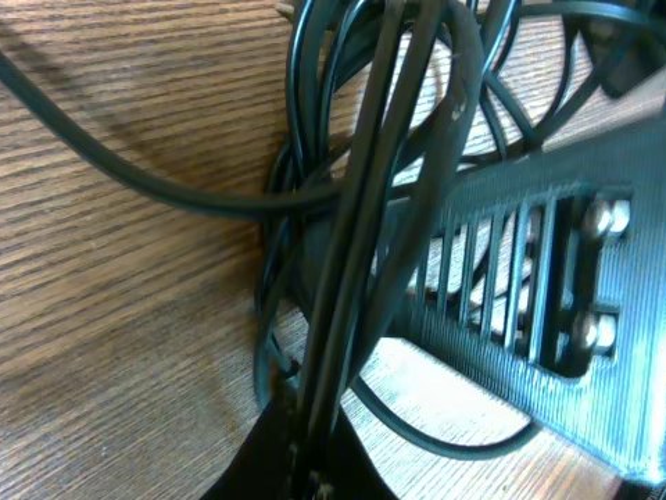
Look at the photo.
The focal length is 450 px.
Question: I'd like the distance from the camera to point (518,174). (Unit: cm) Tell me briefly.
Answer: Somewhere near 8.9cm.

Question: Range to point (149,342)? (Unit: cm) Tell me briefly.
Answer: Maybe 10.9cm.

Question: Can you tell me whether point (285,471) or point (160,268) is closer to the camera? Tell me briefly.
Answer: Point (285,471) is nearer the lens.

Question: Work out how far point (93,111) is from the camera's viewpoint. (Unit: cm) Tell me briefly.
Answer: Depth: 9.5cm.

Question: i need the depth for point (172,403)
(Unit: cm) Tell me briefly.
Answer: Approximately 11.5cm.

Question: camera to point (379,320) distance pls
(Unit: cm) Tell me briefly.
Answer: I'd say 9.3cm.

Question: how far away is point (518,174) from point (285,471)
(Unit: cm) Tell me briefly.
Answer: Around 6.8cm, point to point.

